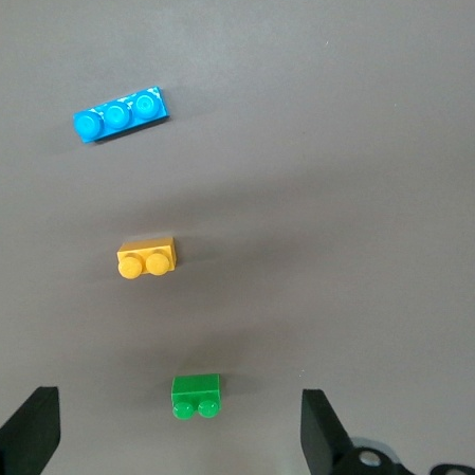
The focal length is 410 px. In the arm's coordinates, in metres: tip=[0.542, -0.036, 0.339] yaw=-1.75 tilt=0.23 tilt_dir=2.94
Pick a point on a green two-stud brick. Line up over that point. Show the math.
Green two-stud brick: at (195, 394)
Spot straight below the gripper: (200, 203)
Offset right in the picture ≈ -0.013 m
Offset up in the picture ≈ -0.242 m
Picture right, in the arm's axes = (cos(yaw), sin(yaw)) = (cos(-1.75), sin(-1.75)) = (-0.178, -0.984)
Picture up, in the arm's axes = (-sin(yaw), cos(yaw)) = (0.984, -0.178)
Move = offset right × picture right + offset up × picture up = -0.013 × (-0.178, -0.984) + (-0.242) × (0.984, -0.178) = (-0.236, 0.056) m
Target = tip + move = (0.542, -0.036) + (-0.236, 0.056) = (0.306, 0.020) m
Distance to move = √((-0.236)² + 0.056²) = 0.243 m
Already lined up (within 0.02 m)? 0.243 ≥ 0.02, so no
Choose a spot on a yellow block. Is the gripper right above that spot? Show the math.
Yellow block: at (147, 259)
Spot straight below the gripper: (200, 203)
Offset right in the picture ≈ -0.061 m
Offset up in the picture ≈ -0.053 m
Picture right, in the arm's axes = (cos(yaw), sin(yaw)) = (cos(-1.75), sin(-1.75)) = (-0.178, -0.984)
Picture up, in the arm's axes = (-sin(yaw), cos(yaw)) = (0.984, -0.178)
Move = offset right × picture right + offset up × picture up = -0.061 × (-0.178, -0.984) + (-0.053) × (0.984, -0.178) = (-0.041, 0.069) m
Target = tip + move = (0.542, -0.036) + (-0.041, 0.069) = (0.501, 0.033) m
Distance to move = √((-0.041)² + 0.069²) = 0.080 m
Lined up (within 0.02 m)? 0.080 ≥ 0.02, so no
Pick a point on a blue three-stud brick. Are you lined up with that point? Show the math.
Blue three-stud brick: at (121, 114)
Spot straight below the gripper: (200, 203)
Offset right in the picture ≈ -0.077 m
Offset up in the picture ≈ 0.105 m
Picture right, in the arm's axes = (cos(yaw), sin(yaw)) = (cos(-1.75), sin(-1.75)) = (-0.178, -0.984)
Picture up, in the arm's axes = (-sin(yaw), cos(yaw)) = (0.984, -0.178)
Move = offset right × picture right + offset up × picture up = -0.077 × (-0.178, -0.984) + 0.105 × (0.984, -0.178) = (0.117, 0.057) m
Target = tip + move = (0.542, -0.036) + (0.117, 0.057) = (0.659, 0.021) m
Distance to move = √(0.117² + 0.057²) = 0.130 m
Lined up (within 0.02 m)? 0.130 ≥ 0.02, so no
